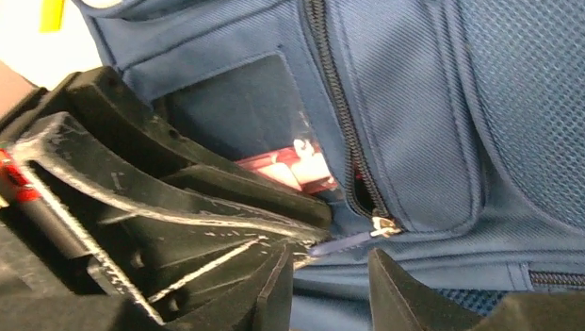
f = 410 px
depth of the spot at (x=399, y=290) = 4 in.
measured depth of the spot at (x=251, y=41) = 7 in.
the spot at (x=134, y=7) z-depth = 8 in.
estimated depth of the spot at (x=217, y=207) = 6 in.
the spot at (x=100, y=322) vs the spot at (x=427, y=84) closest = The spot at (x=100, y=322).
camera range to the spot at (x=326, y=247) = 7 in.
